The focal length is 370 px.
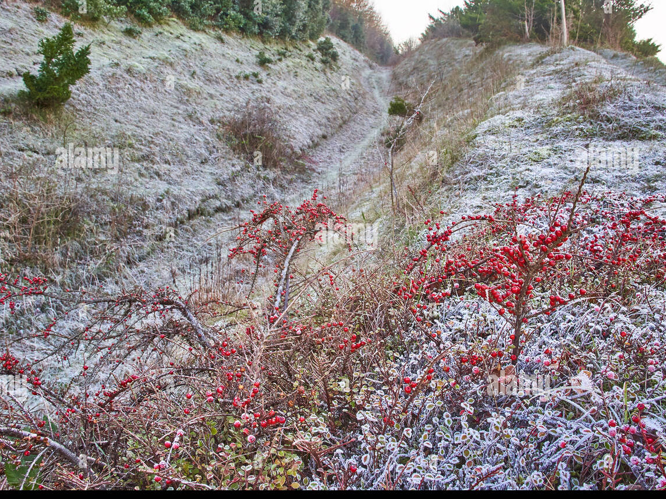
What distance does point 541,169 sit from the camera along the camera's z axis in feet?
16.1

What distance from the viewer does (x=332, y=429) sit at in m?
1.86

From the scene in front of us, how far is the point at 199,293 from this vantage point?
16.8ft

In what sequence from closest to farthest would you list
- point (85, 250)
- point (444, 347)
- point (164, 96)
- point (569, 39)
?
point (444, 347) → point (85, 250) → point (164, 96) → point (569, 39)

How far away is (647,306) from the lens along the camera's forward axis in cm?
216

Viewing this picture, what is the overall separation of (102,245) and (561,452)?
6.64 m

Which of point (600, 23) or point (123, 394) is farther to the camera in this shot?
point (600, 23)

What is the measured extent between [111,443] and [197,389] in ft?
1.61

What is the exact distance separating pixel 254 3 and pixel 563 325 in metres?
17.9

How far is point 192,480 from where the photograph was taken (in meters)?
1.68

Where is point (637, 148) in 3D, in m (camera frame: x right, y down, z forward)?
(4.19, -1.38, 4.95)

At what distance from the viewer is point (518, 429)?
1593 millimetres

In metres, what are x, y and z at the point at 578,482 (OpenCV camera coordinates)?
(0.97, 0.92, 1.38)

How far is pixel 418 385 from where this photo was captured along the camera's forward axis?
5.53 ft

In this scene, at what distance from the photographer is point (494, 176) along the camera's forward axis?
5.15 m

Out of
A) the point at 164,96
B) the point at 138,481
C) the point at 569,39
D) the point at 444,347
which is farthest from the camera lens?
the point at 569,39

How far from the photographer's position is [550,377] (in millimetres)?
1818

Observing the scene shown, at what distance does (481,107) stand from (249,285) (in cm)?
724

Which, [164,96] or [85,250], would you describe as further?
[164,96]

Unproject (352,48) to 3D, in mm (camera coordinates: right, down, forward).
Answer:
(1479, -14596, 27124)

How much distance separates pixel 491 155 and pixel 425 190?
3.90ft

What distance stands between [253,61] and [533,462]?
15761 millimetres

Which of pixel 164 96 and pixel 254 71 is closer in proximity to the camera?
pixel 164 96
